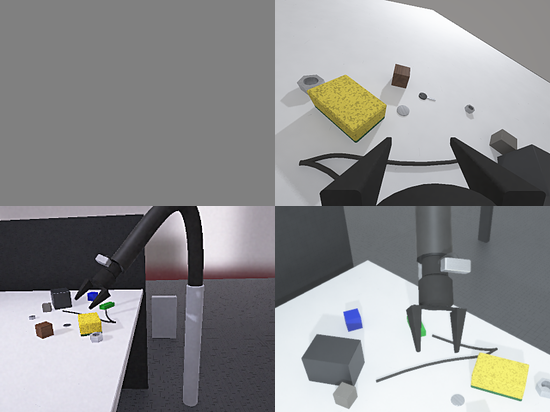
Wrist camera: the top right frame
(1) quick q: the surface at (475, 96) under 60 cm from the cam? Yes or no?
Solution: Yes.
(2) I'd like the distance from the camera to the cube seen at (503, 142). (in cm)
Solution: About 21.7 cm.
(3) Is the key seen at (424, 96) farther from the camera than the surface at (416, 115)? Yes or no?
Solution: Yes.
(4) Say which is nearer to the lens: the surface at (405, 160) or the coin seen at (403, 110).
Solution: The surface at (405, 160).
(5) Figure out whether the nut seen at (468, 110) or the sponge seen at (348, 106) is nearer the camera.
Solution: The sponge.
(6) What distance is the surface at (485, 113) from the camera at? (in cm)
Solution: About 30.0 cm.
